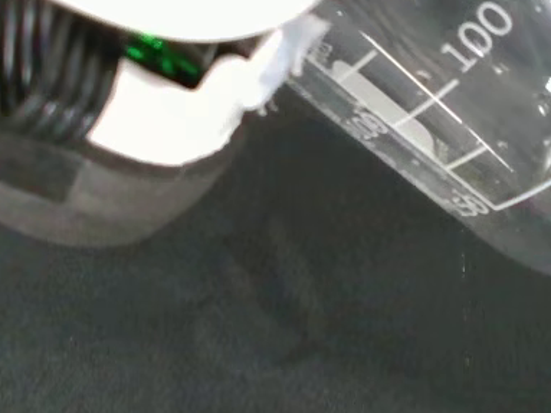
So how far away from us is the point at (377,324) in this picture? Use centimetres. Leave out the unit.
28.0

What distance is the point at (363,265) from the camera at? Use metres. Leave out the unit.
0.278

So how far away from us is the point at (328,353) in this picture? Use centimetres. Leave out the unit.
27.7

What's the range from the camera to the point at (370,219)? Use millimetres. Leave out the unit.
278

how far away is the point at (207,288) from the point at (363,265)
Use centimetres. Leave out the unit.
5.0

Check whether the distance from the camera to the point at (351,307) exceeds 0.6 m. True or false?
false

